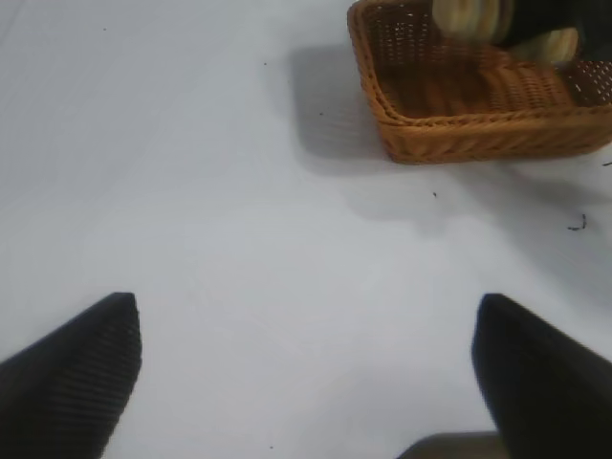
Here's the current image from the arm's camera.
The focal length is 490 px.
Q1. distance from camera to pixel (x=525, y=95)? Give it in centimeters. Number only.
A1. 47.6

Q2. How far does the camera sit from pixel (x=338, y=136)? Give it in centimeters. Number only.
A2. 45.3

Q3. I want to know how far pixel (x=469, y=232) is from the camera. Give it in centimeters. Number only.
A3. 39.5

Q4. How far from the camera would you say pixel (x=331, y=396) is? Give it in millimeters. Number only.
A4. 319

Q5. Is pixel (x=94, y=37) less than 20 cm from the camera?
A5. No.

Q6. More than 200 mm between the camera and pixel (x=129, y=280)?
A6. Yes.

